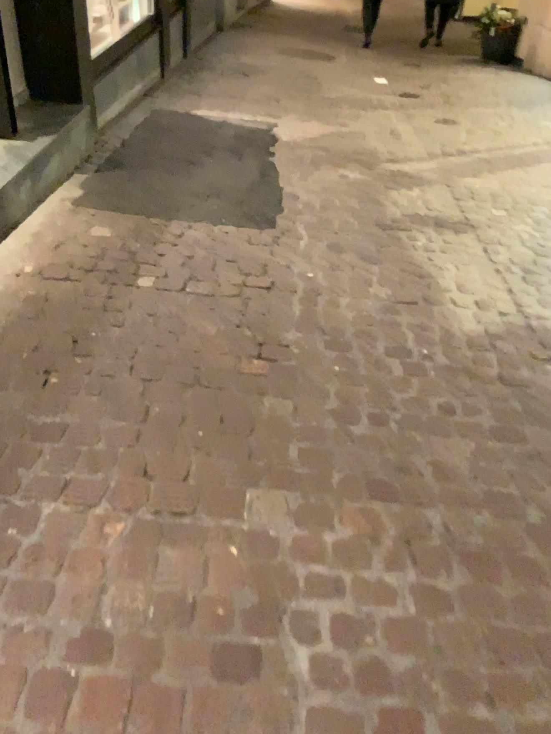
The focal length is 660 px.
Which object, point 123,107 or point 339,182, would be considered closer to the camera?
point 339,182

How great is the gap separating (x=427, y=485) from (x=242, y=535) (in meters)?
0.53

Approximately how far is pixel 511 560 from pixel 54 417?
4.11ft

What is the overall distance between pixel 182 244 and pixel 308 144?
1953 millimetres

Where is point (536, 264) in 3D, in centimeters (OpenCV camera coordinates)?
(124, -49, 311)

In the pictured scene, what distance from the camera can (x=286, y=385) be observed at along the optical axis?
6.93ft

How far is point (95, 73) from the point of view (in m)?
3.94

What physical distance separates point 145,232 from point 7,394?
132 cm

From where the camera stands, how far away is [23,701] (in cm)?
119

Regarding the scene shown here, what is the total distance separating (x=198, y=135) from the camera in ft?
14.6

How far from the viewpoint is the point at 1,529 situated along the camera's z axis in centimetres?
151

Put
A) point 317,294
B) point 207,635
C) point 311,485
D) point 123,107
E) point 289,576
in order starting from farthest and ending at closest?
point 123,107, point 317,294, point 311,485, point 289,576, point 207,635

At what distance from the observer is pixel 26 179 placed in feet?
9.88

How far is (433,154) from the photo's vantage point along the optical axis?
4577 millimetres

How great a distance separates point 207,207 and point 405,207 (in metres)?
1.10

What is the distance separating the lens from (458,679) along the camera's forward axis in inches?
52.0

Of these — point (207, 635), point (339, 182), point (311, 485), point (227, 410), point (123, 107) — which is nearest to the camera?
point (207, 635)

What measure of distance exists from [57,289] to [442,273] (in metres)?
1.65

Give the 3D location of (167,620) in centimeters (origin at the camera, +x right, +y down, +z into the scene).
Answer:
(-22, 52, 136)

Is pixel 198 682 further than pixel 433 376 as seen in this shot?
No

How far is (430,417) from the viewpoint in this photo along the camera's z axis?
204 centimetres

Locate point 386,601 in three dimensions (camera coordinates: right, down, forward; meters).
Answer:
(0.24, 0.51, 1.45)
